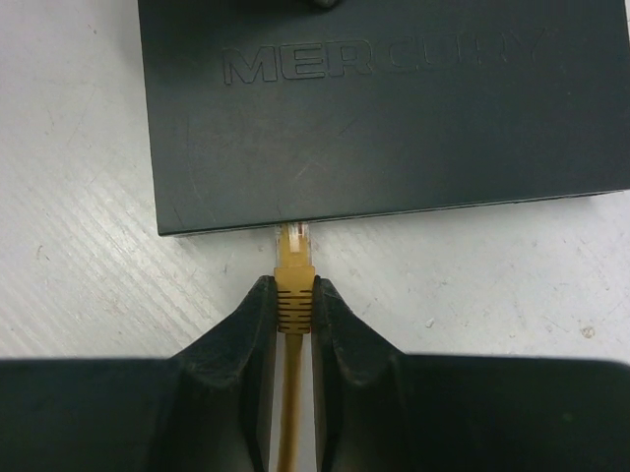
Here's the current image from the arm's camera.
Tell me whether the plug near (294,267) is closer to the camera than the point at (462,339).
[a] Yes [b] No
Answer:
[a]
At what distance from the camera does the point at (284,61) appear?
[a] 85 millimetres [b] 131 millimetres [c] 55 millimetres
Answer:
[b]
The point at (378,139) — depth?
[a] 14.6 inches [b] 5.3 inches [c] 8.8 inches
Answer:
[b]
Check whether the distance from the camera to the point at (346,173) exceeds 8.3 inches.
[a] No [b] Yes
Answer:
[a]
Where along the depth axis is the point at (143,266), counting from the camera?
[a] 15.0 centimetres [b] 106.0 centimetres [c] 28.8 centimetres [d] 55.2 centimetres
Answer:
[a]
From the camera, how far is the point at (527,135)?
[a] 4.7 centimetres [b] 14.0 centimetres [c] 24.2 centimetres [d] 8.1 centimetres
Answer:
[b]
